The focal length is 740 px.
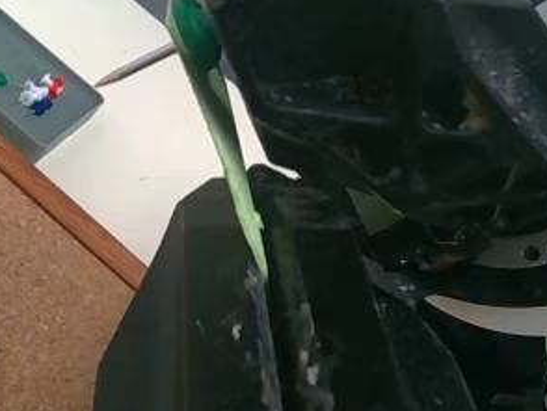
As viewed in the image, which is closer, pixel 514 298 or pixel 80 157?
pixel 514 298

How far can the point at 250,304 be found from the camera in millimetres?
64

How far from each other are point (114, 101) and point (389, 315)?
0.417 m

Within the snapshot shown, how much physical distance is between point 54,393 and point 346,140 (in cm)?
20.1

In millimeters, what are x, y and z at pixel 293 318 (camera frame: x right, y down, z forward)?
(1, 9, 63)

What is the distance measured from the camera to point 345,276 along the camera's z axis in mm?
67

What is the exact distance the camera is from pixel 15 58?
15.67 inches

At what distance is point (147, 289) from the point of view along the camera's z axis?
69 millimetres

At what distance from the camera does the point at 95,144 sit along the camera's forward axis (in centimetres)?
40.9

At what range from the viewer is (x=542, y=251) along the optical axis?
0.113 metres

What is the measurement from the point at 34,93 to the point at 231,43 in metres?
0.345

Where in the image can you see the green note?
(214,106)

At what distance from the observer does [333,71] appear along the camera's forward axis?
2.47 inches

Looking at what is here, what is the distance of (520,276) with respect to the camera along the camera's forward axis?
116 millimetres

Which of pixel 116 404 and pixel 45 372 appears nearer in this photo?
pixel 116 404

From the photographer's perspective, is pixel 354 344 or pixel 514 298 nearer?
pixel 354 344

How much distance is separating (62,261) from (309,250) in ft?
0.779

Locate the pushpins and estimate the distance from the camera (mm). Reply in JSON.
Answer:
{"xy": [30, 92], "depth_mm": 379}

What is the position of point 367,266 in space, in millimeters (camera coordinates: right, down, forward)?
(8, 6, 70)
